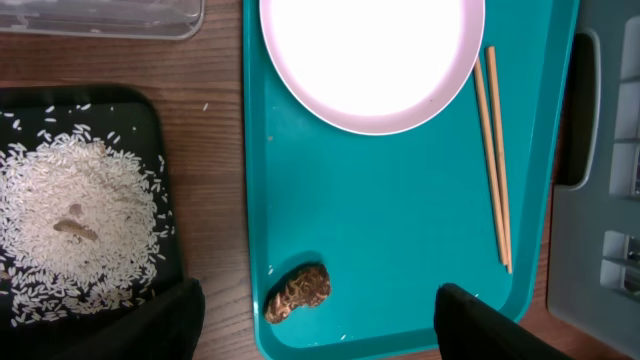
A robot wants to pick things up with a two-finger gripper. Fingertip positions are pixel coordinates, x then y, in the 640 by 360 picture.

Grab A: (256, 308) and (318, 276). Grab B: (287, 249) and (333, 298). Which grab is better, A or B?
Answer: B

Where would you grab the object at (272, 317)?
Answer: [[279, 257], [308, 312]]

